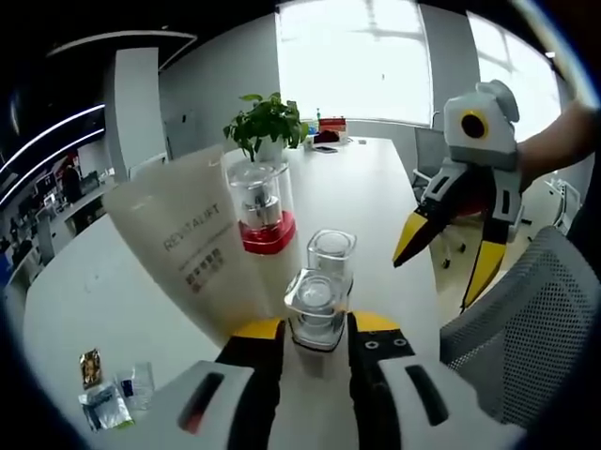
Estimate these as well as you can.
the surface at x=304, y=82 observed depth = 191.0 centimetres.
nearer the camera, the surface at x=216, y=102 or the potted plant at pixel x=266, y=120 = The potted plant at pixel x=266, y=120.
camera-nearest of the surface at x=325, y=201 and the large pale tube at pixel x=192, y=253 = The large pale tube at pixel x=192, y=253.
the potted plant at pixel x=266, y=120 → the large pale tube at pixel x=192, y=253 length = 81.5 centimetres.
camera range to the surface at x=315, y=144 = 128.6 centimetres.
